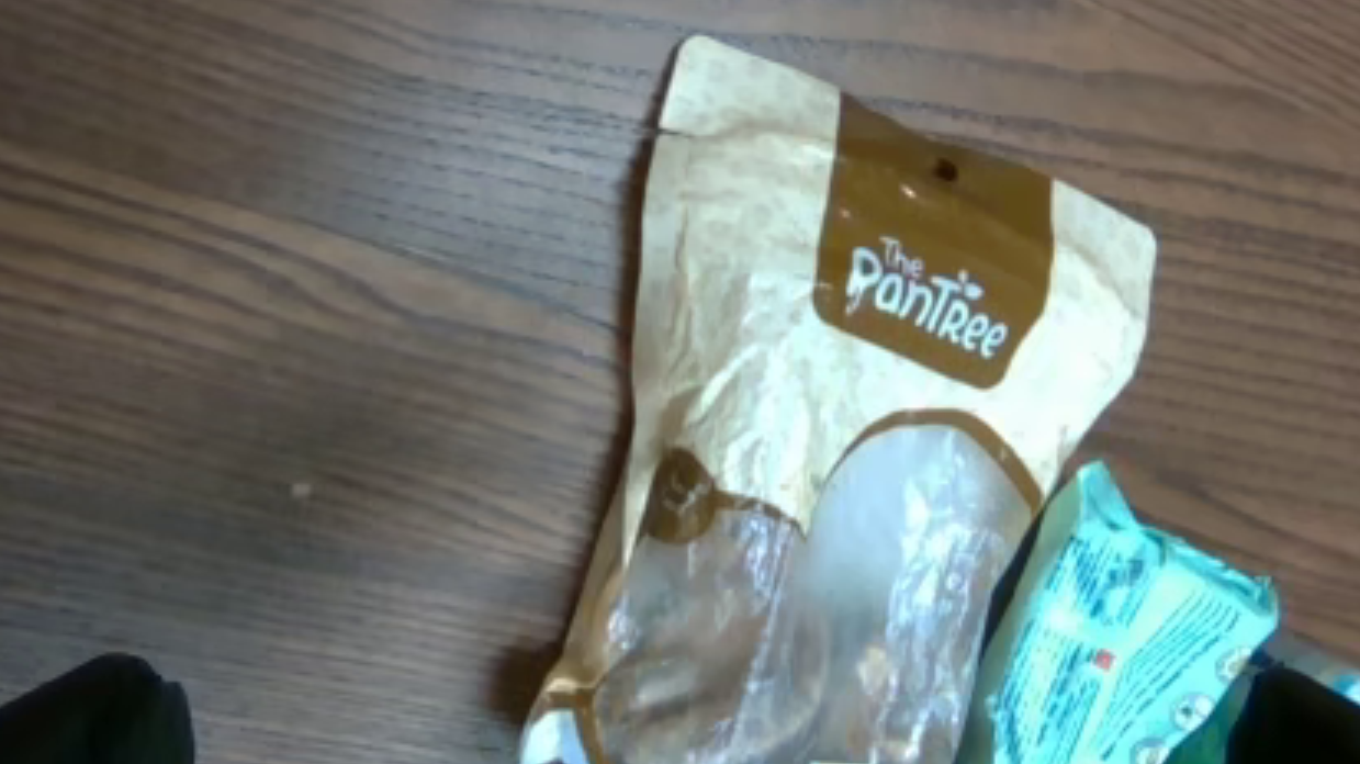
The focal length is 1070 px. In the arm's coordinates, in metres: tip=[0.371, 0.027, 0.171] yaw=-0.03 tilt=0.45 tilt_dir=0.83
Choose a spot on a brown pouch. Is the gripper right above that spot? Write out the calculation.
Brown pouch: at (890, 288)
Where the gripper would land: (470, 391)
Gap right in the image ≈ 0.098 m
Gap up in the image ≈ 0.026 m
Image right, in the arm's axes = (cos(yaw), sin(yaw)) = (cos(-0.03), sin(-0.03)) = (1.000, -0.030)
Image up, in the arm's axes = (-sin(yaw), cos(yaw)) = (0.030, 1.000)
Move = gap right * image right + gap up * image up = 0.098 * (1.000, -0.030) + 0.026 * (0.030, 1.000) = (0.099, 0.023) m
Target = tip + move = (0.371, 0.027) + (0.099, 0.023) = (0.470, 0.050) m
Distance to move = sqrt(0.099^2 + 0.023^2) = 0.102 m
Lined up (within 0.02 m)? 0.102 >= 0.02, so no
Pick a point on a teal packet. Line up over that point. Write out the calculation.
Teal packet: at (1137, 624)
Where the gripper would land: (470, 391)
Gap right in the image ≈ 0.177 m
Gap up in the image ≈ -0.068 m
Image right, in the arm's axes = (cos(yaw), sin(yaw)) = (cos(-0.03), sin(-0.03)) = (1.000, -0.030)
Image up, in the arm's axes = (-sin(yaw), cos(yaw)) = (0.030, 1.000)
Move = gap right * image right + gap up * image up = 0.177 * (1.000, -0.030) + (-0.068) * (0.030, 1.000) = (0.175, -0.073) m
Target = tip + move = (0.371, 0.027) + (0.175, -0.073) = (0.546, -0.046) m
Distance to move = sqrt(0.175^2 + (-0.073)^2) = 0.190 m
Lined up already (within 0.02 m)? 0.190 >= 0.02, so no
